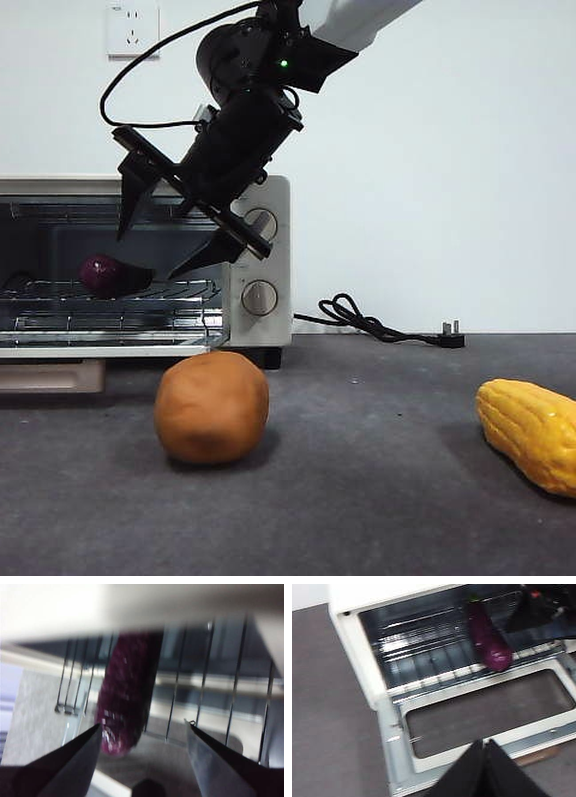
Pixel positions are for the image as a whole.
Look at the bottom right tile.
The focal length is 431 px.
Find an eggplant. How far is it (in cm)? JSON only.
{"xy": [488, 637], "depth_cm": 56.9}
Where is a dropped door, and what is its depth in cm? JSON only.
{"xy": [486, 722], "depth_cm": 61.9}
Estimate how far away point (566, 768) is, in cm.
55.2
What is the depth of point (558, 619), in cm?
54.3
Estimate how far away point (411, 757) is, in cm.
54.0
